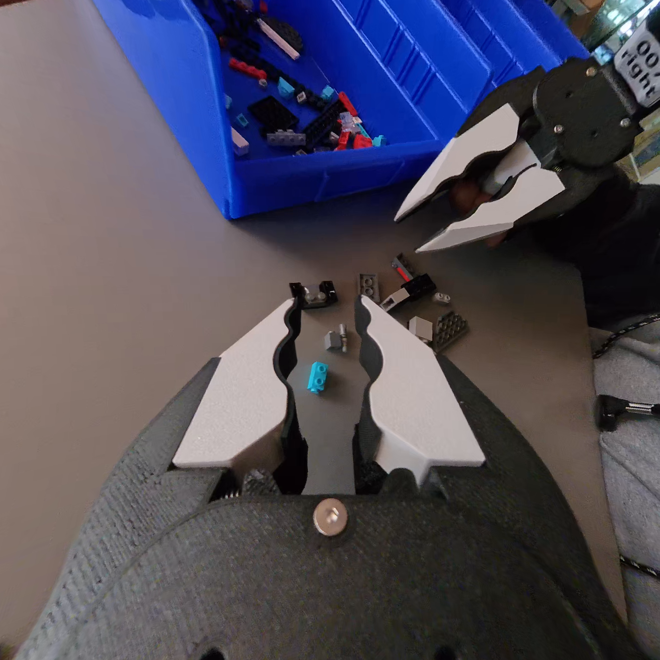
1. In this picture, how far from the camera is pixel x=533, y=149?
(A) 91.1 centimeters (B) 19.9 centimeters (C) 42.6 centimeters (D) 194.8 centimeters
(B)
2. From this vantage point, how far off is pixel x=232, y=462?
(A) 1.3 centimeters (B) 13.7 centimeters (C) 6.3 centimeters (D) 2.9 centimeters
(C)
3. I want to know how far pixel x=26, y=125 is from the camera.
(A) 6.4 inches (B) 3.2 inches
(A)
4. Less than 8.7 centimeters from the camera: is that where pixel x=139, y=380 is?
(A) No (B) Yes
(A)
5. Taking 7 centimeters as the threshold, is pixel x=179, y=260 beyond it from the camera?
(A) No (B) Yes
(B)
